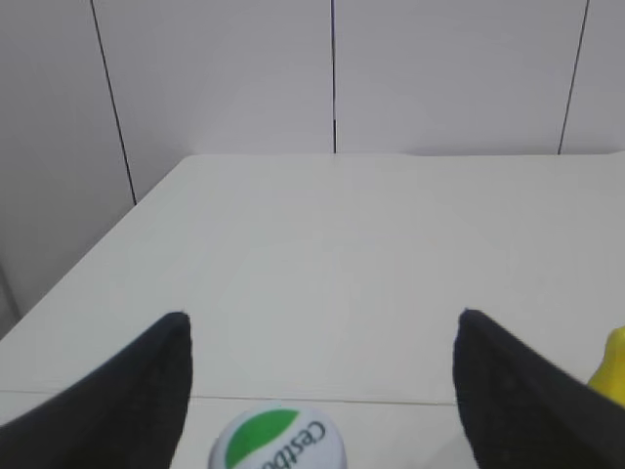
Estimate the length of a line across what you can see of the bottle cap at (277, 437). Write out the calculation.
Actual span ≈ 2.9 cm
Opposite edges: (218, 437), (341, 437)
Span in pixels = 341 − 218 = 123 px
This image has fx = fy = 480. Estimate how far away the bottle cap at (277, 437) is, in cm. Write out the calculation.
Depth = focal length × actual span / span in pixels = 480 × 2.9 / 123 = 11.3 cm
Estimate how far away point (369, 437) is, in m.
0.331
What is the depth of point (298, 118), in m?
0.861
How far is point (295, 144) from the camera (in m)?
0.883
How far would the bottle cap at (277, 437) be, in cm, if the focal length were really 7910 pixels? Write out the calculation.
Depth = focal length × actual span / span in pixels = 7910 × 2.9 / 123 = 186.5 cm
